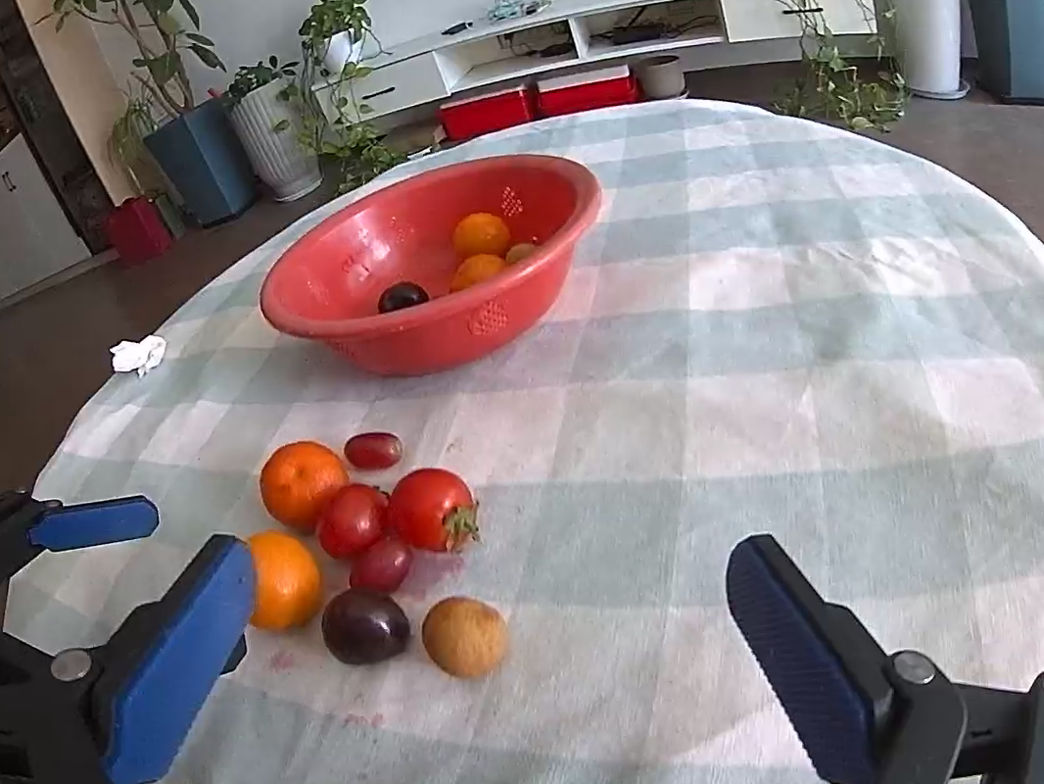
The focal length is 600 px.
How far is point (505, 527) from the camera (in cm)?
22.7
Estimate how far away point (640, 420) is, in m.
0.245
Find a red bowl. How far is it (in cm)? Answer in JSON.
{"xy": [325, 286], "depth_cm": 36.6}
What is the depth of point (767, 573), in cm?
9.4
